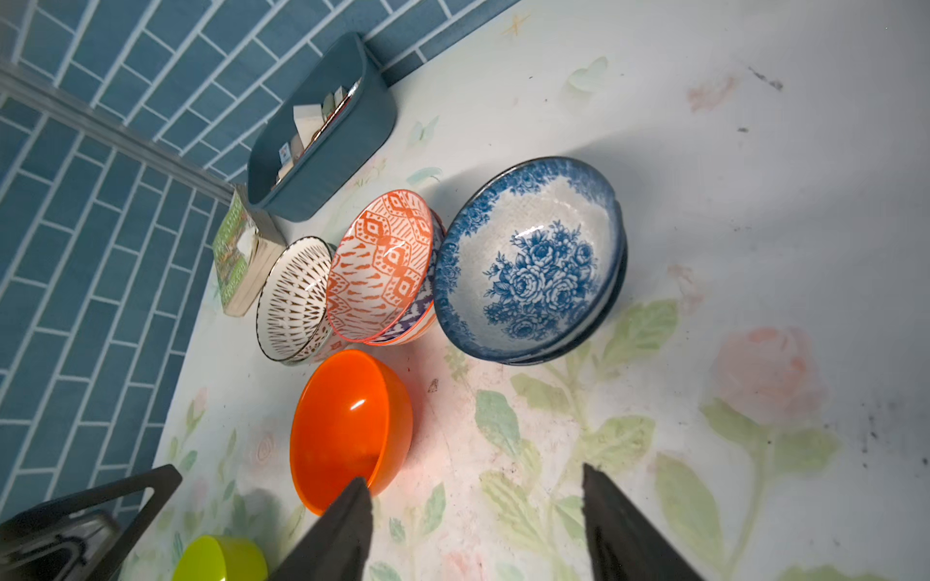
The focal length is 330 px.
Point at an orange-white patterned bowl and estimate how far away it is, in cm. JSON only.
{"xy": [385, 247], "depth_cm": 30.8}
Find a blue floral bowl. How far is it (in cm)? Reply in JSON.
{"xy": [534, 247], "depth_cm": 23.7}
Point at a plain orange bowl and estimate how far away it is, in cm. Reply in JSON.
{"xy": [353, 416], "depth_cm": 29.1}
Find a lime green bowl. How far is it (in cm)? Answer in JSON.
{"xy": [205, 563], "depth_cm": 31.8}
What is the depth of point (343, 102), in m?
0.466
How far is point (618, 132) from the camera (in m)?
0.264
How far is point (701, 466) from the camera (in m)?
0.178
